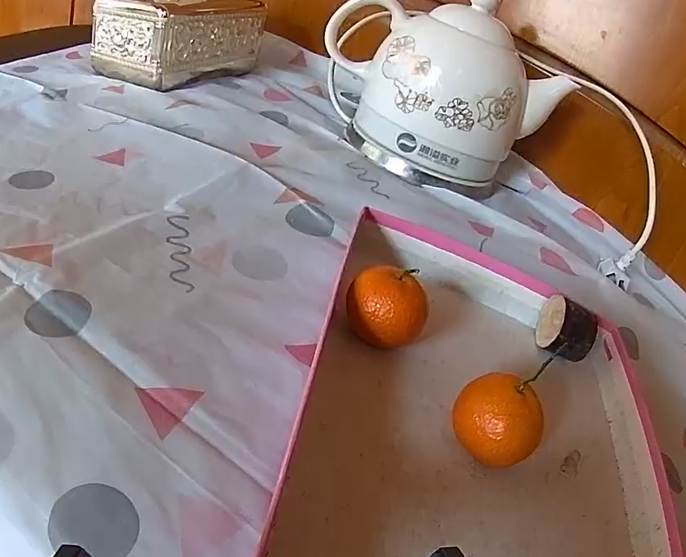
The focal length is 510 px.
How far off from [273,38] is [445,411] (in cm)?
58.0

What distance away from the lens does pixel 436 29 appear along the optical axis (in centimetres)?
40.1

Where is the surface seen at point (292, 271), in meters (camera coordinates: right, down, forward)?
(-0.027, -0.004, 0.275)

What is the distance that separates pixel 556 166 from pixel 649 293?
16.6 cm

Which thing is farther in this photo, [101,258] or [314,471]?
[101,258]

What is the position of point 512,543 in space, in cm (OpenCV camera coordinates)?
(7.3, 10.1, 17.6)

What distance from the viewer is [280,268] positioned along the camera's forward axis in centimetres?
27.3

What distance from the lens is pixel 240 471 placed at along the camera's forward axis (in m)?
0.164

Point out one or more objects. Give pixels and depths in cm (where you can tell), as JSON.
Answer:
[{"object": "silver tissue box", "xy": [178, 40], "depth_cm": 45.0}, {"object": "pink-rimmed tray", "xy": [420, 547]}, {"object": "white kettle", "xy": [443, 98], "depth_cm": 40.3}]

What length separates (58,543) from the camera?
0.399 feet

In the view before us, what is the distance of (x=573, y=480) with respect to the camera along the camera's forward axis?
21.8cm

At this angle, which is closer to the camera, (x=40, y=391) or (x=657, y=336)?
(x=40, y=391)

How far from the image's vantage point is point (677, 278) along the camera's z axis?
48.7 centimetres

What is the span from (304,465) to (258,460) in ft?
0.055

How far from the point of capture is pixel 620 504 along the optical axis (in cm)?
21.8

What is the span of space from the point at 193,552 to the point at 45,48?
662 mm

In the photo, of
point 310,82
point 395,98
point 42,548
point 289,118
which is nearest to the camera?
point 42,548

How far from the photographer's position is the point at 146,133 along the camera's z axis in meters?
0.363
